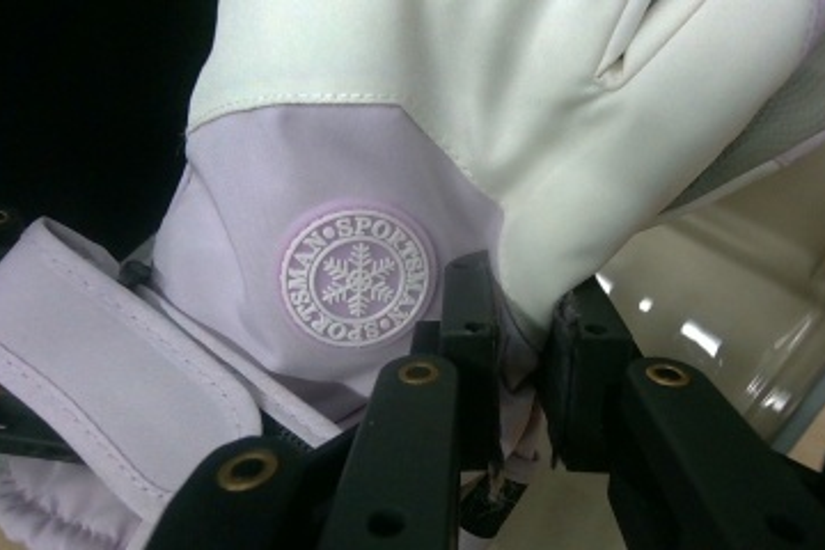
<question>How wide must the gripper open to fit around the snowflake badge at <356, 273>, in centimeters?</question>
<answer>2.6 cm.</answer>
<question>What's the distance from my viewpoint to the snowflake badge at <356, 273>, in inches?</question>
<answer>3.4 in.</answer>
